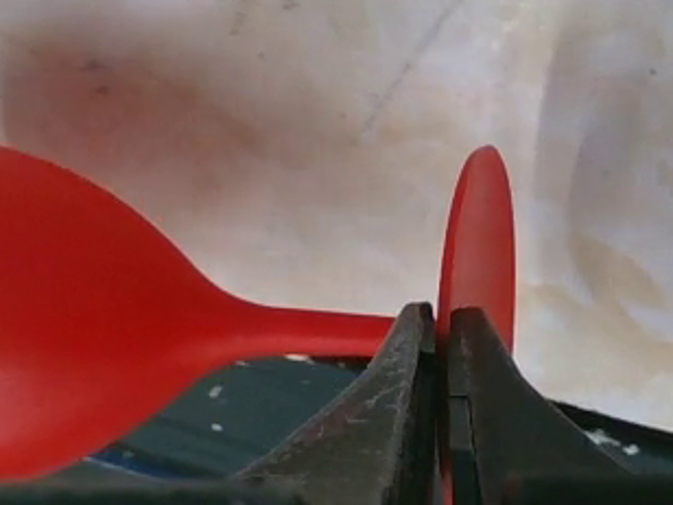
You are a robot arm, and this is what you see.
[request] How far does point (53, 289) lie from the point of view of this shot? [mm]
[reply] 169 millimetres.
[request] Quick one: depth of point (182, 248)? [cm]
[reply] 25.2 centimetres.
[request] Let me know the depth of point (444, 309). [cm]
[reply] 14.4 centimetres.
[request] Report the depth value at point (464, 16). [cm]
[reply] 19.1 centimetres.
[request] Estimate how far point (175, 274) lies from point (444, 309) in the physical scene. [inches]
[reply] 2.4 inches.
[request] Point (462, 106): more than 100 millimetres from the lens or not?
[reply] Yes.
